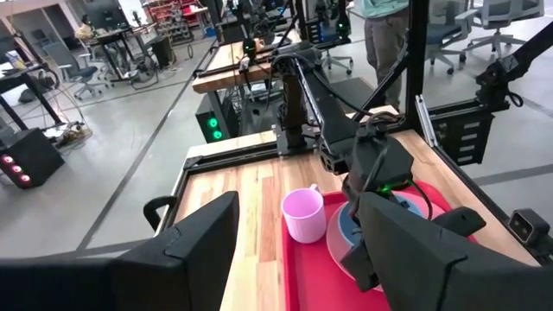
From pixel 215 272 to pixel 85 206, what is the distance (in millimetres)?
2650

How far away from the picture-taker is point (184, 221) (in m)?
0.078

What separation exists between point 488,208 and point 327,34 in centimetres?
233.2

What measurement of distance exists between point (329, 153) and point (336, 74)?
3177 millimetres

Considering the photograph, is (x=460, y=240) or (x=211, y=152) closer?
(x=460, y=240)

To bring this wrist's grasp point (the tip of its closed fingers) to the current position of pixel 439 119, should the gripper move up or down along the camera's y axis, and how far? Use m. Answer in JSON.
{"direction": "up", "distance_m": 0.134}

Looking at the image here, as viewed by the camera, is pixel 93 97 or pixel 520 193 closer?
pixel 520 193

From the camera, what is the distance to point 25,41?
2998 mm

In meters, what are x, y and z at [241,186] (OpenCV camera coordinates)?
(-0.105, 0.081, 0.801)

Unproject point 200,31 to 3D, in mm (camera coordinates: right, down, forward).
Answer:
(-1651, -2694, 5940)

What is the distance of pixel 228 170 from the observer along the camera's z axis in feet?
2.884

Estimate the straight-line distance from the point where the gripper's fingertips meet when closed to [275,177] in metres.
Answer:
0.696

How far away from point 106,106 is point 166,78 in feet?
3.512

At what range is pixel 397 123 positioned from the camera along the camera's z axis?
0.864m

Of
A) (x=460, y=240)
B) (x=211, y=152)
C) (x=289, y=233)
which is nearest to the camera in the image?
(x=460, y=240)

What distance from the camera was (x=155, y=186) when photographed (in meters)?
2.248

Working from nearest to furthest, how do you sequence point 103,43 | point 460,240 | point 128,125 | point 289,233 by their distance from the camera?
point 460,240 < point 289,233 < point 128,125 < point 103,43

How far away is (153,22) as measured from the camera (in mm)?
4979

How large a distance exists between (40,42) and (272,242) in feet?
17.884

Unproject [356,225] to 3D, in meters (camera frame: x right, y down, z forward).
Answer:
(0.144, 0.125, 0.515)

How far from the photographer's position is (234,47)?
7.406 feet

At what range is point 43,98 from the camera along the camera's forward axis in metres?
3.382

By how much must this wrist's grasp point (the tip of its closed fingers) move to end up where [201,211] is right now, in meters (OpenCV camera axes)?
(-0.034, -0.003, -0.024)

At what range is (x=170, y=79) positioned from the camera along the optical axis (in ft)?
15.164

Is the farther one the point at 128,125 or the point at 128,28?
the point at 128,28

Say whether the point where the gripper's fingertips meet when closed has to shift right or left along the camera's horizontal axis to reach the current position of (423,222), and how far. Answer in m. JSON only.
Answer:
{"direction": "right", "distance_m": 0.030}

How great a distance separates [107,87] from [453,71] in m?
5.355
